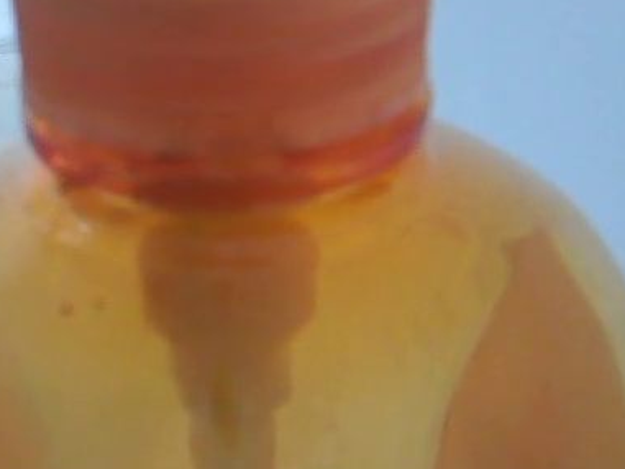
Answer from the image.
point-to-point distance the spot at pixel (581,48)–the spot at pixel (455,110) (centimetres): 12.6
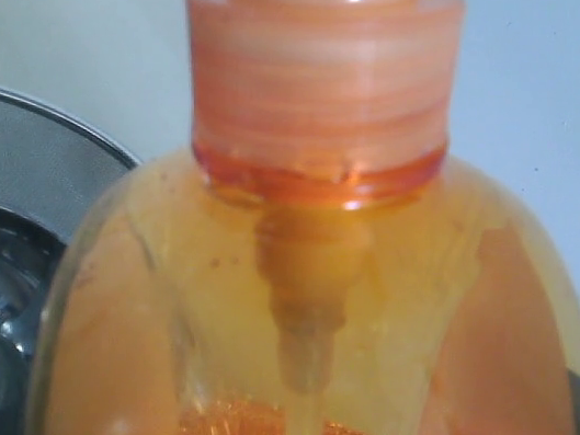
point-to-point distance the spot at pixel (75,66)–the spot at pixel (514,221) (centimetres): 33.7
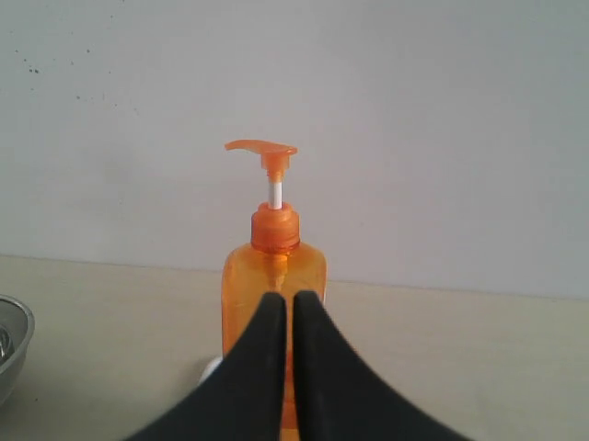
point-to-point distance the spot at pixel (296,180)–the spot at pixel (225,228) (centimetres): 14.3
